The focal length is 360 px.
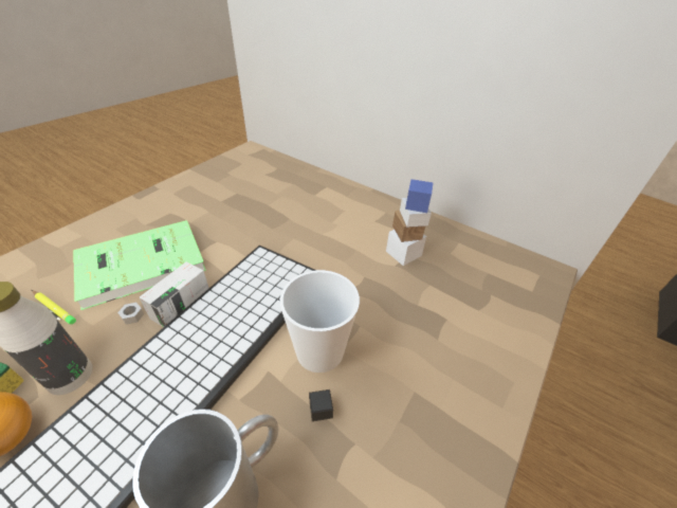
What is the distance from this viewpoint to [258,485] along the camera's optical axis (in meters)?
0.36

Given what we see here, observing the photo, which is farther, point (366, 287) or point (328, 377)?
point (366, 287)

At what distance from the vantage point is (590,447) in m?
1.24

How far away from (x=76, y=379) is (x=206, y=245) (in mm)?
273

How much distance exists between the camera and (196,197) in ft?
2.41

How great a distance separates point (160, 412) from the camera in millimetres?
394

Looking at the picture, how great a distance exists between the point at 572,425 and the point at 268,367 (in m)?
1.34

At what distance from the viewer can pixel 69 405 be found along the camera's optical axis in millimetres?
413

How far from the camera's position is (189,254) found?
578 mm

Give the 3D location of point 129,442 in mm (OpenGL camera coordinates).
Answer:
(-216, -195, -370)

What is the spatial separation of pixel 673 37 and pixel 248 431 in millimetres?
612

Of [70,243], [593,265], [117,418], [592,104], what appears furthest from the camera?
[593,265]

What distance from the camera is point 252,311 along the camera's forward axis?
0.50m

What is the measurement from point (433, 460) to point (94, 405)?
0.38 metres

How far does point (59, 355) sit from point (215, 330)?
0.541 feet

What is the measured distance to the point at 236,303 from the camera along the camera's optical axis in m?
0.51

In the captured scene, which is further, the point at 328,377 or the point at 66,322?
the point at 66,322

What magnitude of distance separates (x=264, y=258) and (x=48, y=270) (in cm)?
34.2

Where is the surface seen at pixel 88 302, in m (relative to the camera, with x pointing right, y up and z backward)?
(-0.358, -0.069, -0.513)

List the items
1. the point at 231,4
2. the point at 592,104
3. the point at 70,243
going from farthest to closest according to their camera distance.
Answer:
the point at 231,4
the point at 70,243
the point at 592,104

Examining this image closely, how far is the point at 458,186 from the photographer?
2.164ft

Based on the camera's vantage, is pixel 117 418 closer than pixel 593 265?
Yes

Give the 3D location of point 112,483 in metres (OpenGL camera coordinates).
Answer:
(-0.218, -0.221, -0.346)
